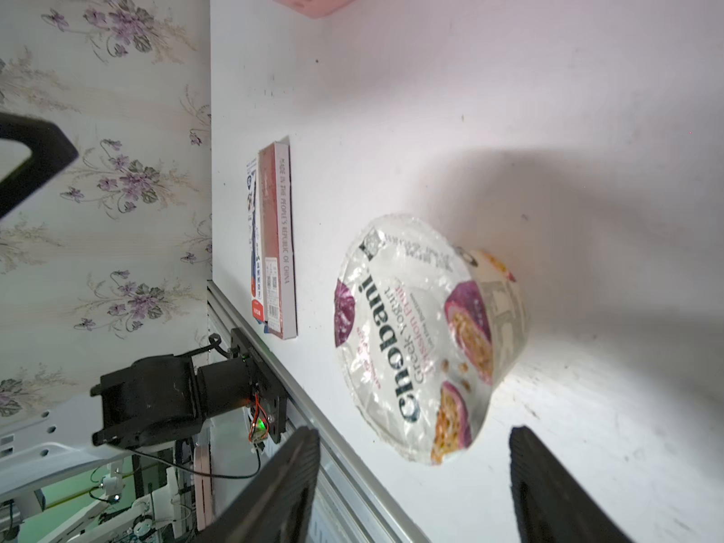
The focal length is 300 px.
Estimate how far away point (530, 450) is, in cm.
8.1
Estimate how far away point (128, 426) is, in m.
0.321
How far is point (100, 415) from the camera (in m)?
0.318
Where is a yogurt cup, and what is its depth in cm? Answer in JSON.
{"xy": [430, 310], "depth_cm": 10.1}
